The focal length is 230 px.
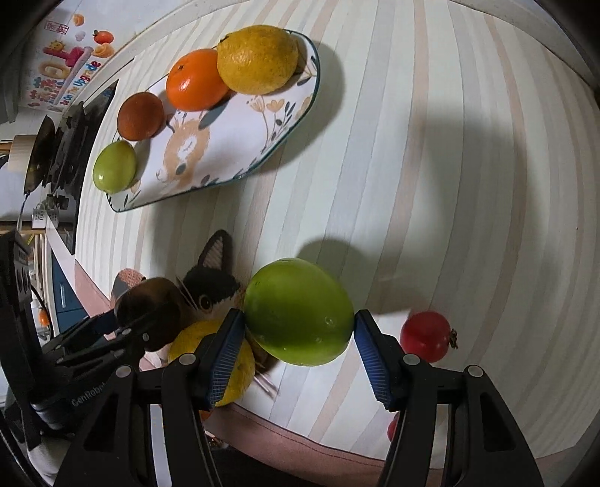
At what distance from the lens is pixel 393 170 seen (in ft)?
0.425

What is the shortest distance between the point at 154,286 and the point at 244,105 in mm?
159

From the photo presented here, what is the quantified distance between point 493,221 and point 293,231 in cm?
13.5

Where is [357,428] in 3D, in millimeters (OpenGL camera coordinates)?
(47, -136, -140)

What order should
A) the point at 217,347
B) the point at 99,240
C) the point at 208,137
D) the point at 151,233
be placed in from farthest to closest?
the point at 99,240, the point at 151,233, the point at 208,137, the point at 217,347

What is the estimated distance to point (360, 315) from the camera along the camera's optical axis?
0.105m

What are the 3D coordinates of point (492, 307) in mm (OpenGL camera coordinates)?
(126, -34, -109)

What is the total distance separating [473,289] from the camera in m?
0.114

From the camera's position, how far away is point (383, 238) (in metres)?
0.134

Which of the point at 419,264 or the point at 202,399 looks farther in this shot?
the point at 419,264

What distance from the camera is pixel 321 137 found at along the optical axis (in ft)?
0.473

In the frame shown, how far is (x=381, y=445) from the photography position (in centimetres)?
13.3

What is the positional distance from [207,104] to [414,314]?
213 millimetres

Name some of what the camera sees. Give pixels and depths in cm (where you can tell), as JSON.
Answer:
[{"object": "green apple", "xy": [298, 313], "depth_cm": 9.9}, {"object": "stove", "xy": [56, 150]}, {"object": "small red fruit", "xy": [426, 341], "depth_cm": 10.4}, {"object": "colourful poster", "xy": [64, 79]}]

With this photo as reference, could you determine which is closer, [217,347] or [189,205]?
[217,347]

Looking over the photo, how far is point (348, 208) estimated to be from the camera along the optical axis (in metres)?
0.140

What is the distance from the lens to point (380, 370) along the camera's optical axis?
7.4cm

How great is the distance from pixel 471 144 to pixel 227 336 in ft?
0.593
